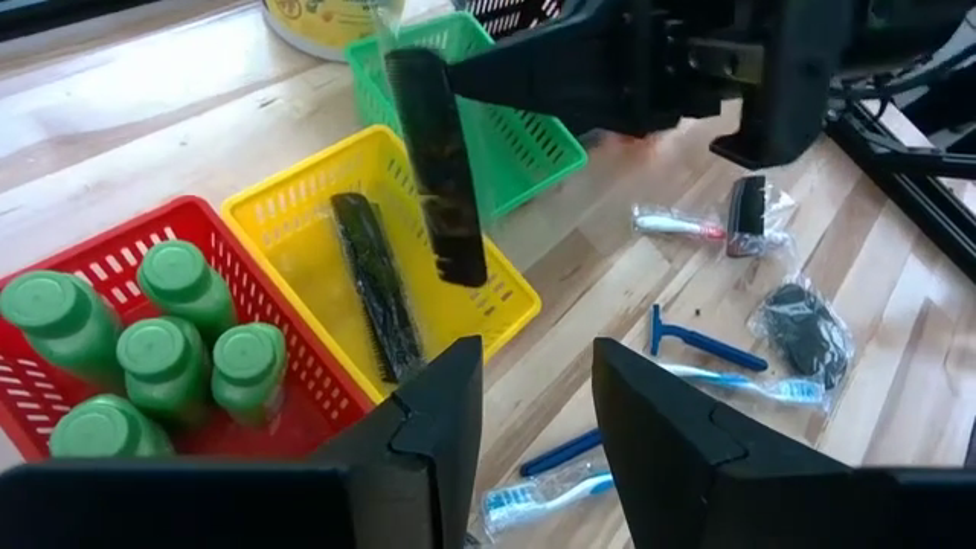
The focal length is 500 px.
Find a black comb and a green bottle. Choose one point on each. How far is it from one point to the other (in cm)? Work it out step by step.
Black comb: pixel (377, 282), depth ≈ 31.4 cm
Green bottle: pixel (52, 305), depth ≈ 17.7 cm
Offset across the image ≈ 8.7 cm
Depth offset = 31.4 − 17.7 = 13.7 cm
Straight-line distance = √(offset across the image² + depth offset²) = √(8.7² + 13.7²) = 16.2 cm
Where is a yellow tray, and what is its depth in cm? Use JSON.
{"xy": [276, 214], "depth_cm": 29.0}
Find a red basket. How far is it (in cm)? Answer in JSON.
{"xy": [327, 403], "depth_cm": 27.4}
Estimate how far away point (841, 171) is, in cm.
59.0
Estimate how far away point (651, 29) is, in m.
0.17
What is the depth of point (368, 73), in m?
0.35
